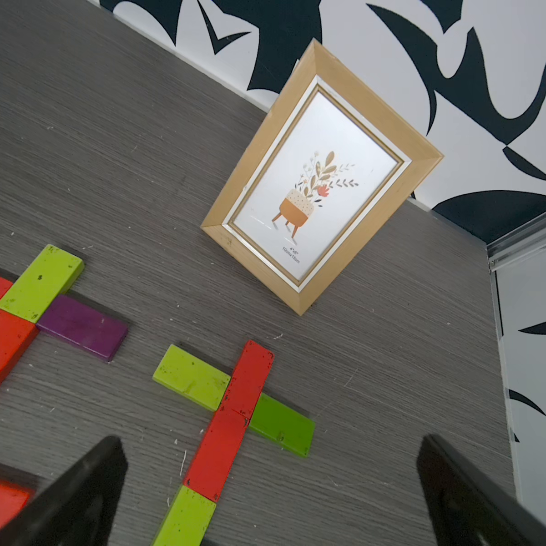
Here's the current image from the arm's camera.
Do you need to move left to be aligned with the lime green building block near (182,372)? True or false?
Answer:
True
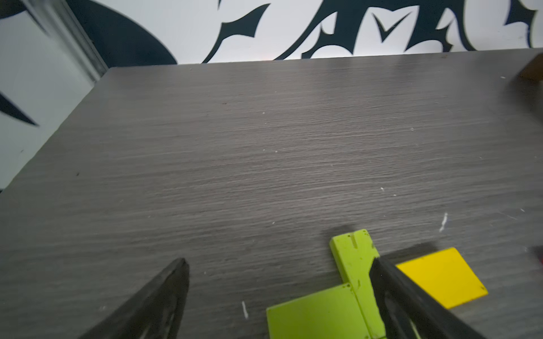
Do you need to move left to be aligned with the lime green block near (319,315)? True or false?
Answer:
False
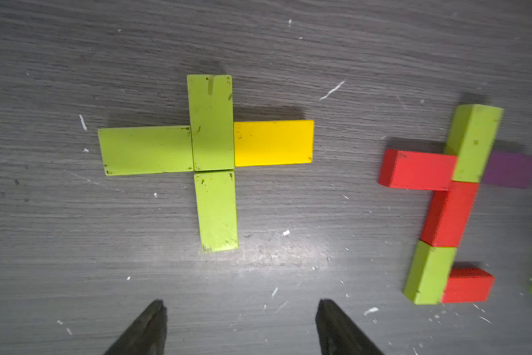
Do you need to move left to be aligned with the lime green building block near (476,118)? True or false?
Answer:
False
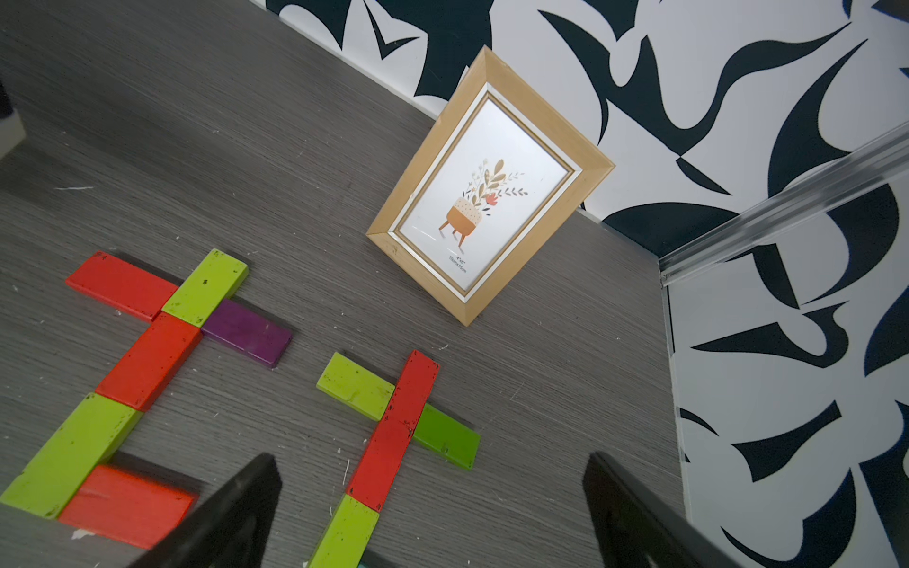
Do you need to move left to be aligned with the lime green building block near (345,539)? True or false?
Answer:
True
